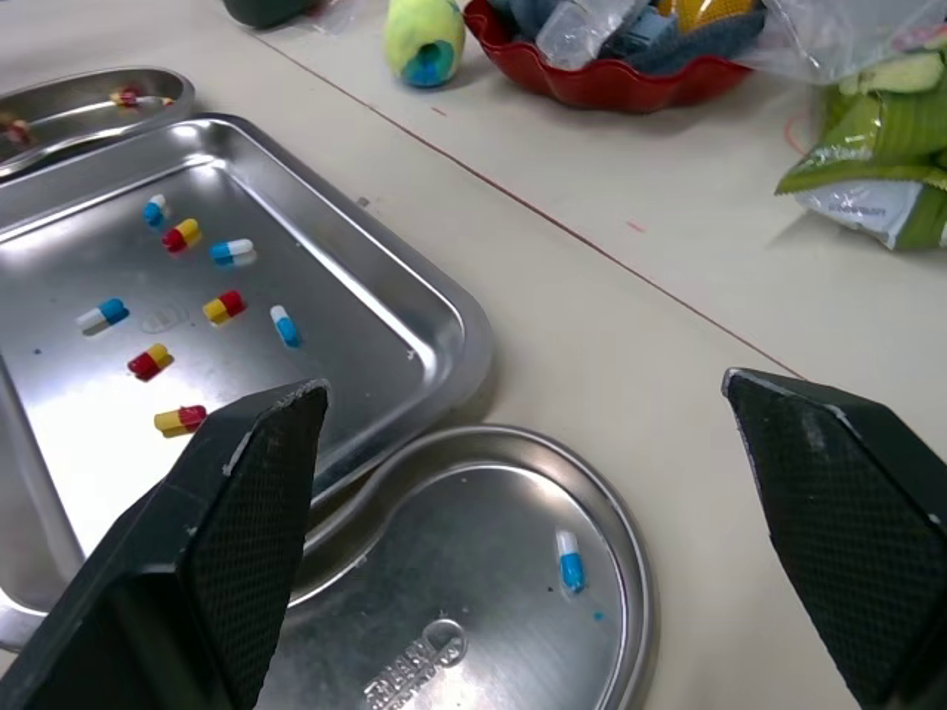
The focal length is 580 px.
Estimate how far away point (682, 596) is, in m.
0.19
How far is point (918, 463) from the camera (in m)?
0.07
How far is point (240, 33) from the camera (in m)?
0.53
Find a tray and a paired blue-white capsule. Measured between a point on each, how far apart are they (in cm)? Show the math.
Tray: pixel (432, 602), depth ≈ 19.6 cm
Paired blue-white capsule: pixel (570, 562), depth ≈ 19.8 cm
Offset in the image plane ≈ 4.9 cm
Depth offset = 19.8 - 19.6 = 0.2 cm
Distance = sqrt(offset in the image plane^2 + depth offset^2) = sqrt(4.9^2 + 0.2^2) = 4.9 cm
